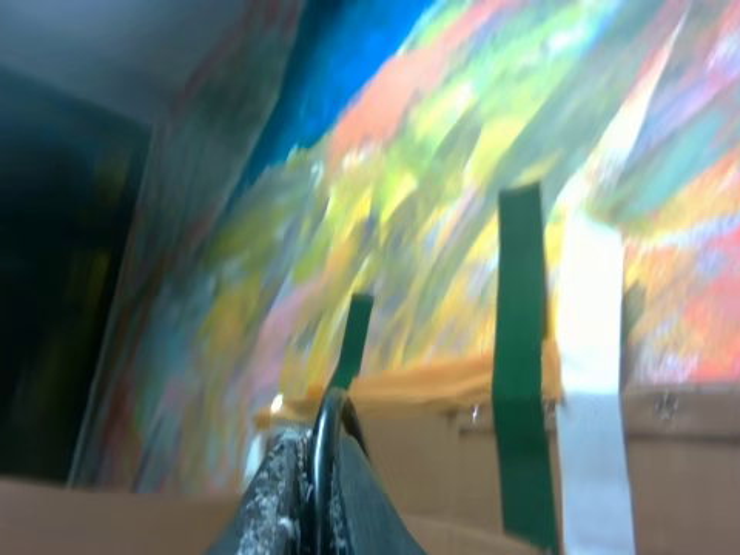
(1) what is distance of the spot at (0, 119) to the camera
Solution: Approx. 1.68 m.
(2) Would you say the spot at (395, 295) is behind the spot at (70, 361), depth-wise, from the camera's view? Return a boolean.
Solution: False
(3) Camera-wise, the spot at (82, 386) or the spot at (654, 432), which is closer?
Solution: The spot at (654, 432).
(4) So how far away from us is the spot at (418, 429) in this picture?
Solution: Approx. 0.51 m.
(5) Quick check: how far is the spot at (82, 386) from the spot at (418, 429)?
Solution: Approx. 1.70 m.
